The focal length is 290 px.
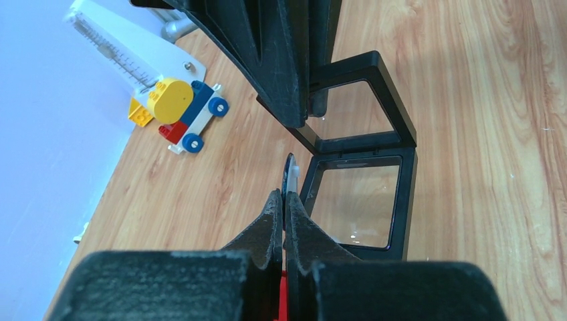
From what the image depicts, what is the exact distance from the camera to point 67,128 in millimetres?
529

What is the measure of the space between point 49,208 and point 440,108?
614 millimetres

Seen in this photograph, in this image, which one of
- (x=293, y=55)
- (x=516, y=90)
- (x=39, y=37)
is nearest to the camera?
(x=293, y=55)

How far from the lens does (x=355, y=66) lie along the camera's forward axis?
0.416 ft

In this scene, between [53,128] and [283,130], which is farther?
[53,128]

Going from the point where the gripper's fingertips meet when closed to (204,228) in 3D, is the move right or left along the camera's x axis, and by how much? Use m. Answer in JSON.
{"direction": "left", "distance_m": 0.098}

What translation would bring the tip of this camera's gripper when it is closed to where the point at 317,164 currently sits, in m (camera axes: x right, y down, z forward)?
(0.021, -0.017, 0.046)

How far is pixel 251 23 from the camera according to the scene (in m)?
0.130

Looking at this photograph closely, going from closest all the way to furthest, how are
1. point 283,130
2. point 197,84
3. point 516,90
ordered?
point 516,90 → point 283,130 → point 197,84

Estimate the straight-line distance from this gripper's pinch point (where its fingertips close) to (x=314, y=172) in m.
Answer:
0.049

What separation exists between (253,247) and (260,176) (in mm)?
250

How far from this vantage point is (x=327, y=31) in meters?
0.142

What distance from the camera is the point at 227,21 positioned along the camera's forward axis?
14.1cm

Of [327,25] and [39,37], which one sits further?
[39,37]

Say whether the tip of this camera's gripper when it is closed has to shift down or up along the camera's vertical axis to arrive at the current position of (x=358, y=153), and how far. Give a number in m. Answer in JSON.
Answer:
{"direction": "up", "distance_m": 0.024}

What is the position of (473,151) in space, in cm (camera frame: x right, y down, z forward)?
(13.7, -0.9, 21.2)

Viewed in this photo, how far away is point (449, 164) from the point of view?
21.8cm

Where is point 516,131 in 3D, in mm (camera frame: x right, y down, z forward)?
(161, -22, 202)

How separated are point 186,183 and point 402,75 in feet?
0.995

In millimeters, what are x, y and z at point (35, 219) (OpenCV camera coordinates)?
(-427, 94, 481)

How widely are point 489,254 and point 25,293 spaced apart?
639mm

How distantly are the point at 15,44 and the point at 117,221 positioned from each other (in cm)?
34.7

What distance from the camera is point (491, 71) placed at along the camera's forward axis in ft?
0.761

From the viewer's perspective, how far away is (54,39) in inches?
20.76

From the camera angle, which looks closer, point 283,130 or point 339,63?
point 339,63

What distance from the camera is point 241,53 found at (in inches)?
5.69

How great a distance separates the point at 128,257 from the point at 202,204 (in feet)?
1.123
